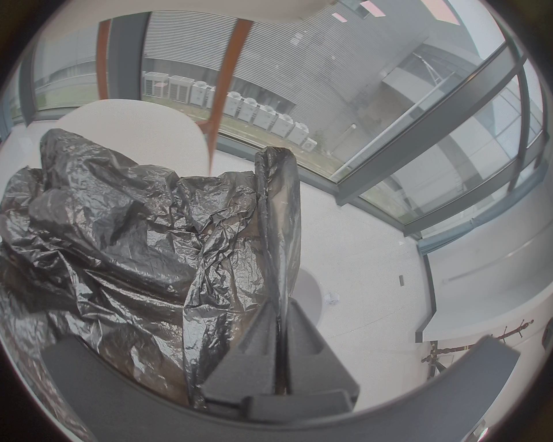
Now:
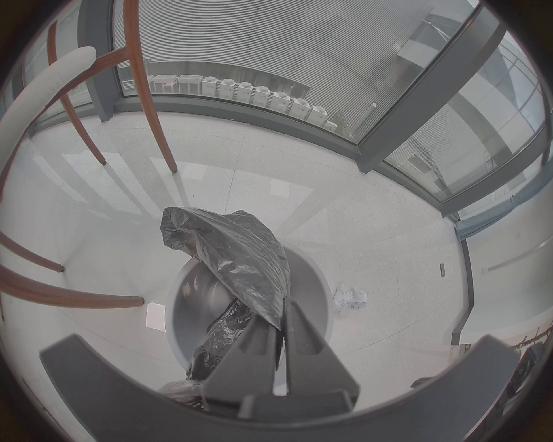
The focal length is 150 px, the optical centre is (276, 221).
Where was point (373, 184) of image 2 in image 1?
[346, 214]
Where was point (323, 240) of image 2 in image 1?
[310, 259]
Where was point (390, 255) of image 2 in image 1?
[357, 269]
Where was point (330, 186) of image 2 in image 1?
[315, 219]
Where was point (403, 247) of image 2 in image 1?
[368, 263]
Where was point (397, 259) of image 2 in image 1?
[362, 272]
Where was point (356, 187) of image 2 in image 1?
[334, 218]
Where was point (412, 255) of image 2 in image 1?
[374, 268]
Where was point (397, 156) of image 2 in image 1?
[368, 191]
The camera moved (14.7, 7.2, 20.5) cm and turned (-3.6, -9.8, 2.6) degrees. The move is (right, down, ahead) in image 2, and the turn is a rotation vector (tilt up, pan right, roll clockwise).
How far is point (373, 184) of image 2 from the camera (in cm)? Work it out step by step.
Same point in image 1: (346, 214)
Lens distortion: too large to triangulate
Estimated depth: about 77.8 cm
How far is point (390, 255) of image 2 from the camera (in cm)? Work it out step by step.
Same point in image 1: (357, 269)
Lens distortion: too large to triangulate
Estimated depth: about 61.6 cm
